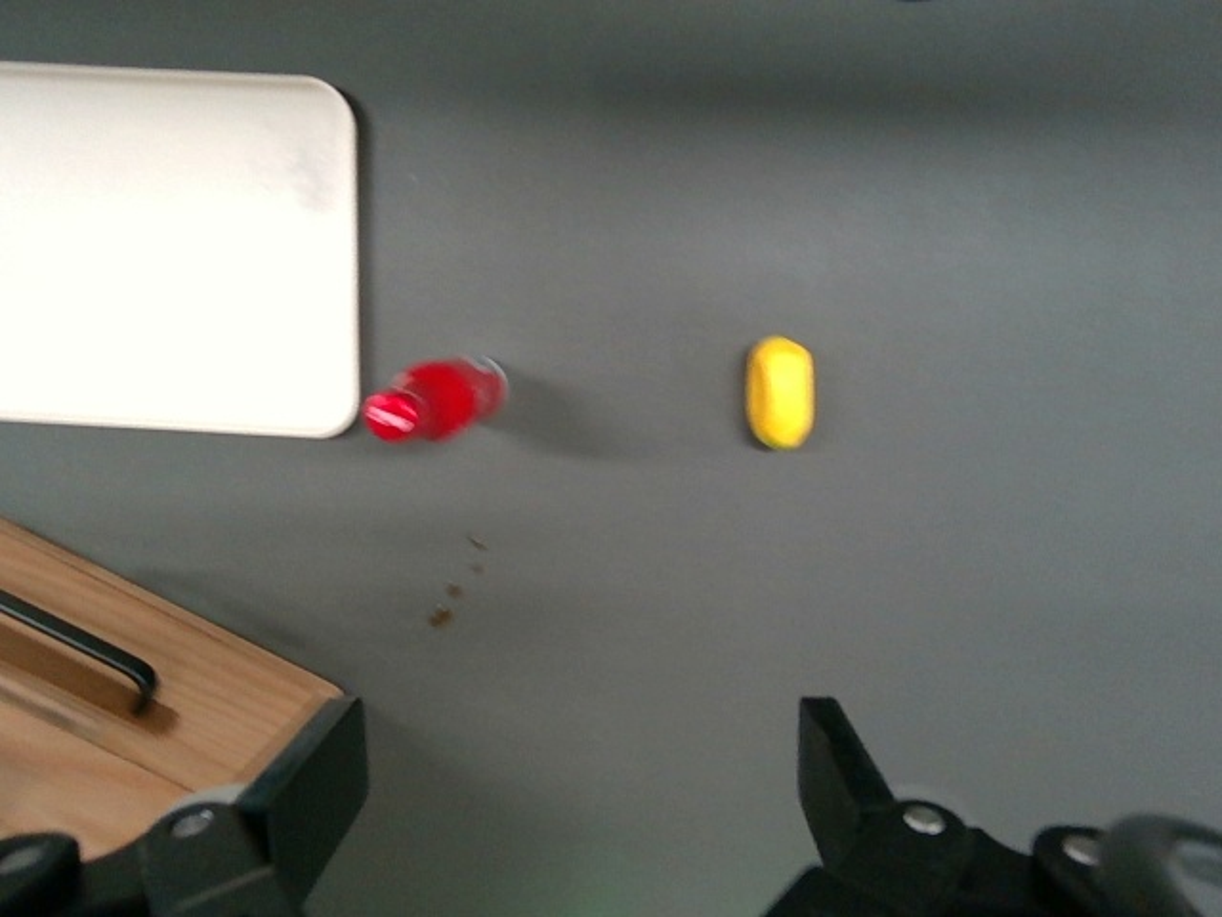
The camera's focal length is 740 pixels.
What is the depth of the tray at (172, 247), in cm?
56.1
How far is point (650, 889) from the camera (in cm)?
65.8
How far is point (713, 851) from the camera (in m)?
0.65
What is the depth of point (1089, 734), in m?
0.62
